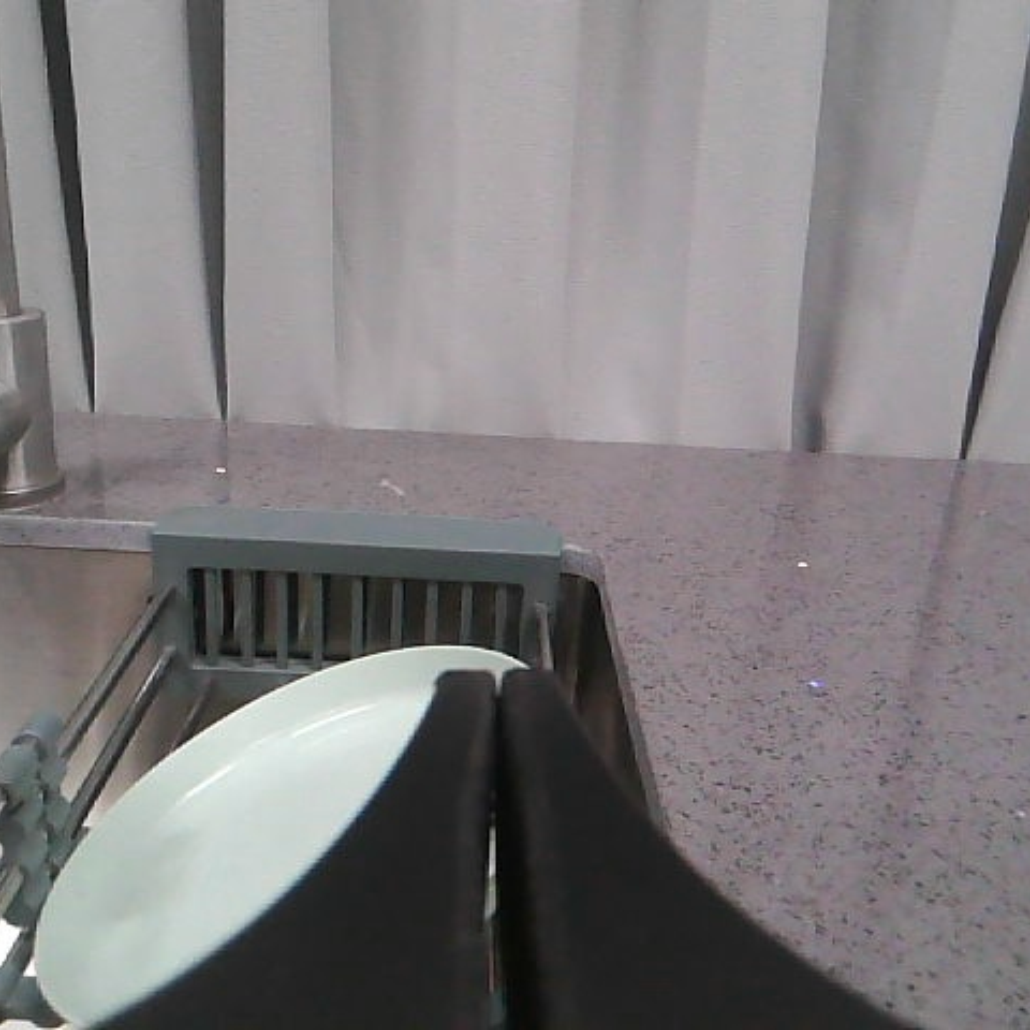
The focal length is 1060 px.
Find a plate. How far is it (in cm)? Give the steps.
Location: (237, 814)
Endpoints: (42, 987), (425, 646)
Size in the image = √((425 - 42)² + (987 - 646)²) = 513 px
Actual size ≈ 18.6 cm
Depth = focal length · actual size / size in the image = 1060 · 18.6 / 513 = 38.4 cm
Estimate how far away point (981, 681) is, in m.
0.431
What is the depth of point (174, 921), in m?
0.366
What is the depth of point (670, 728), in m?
0.387
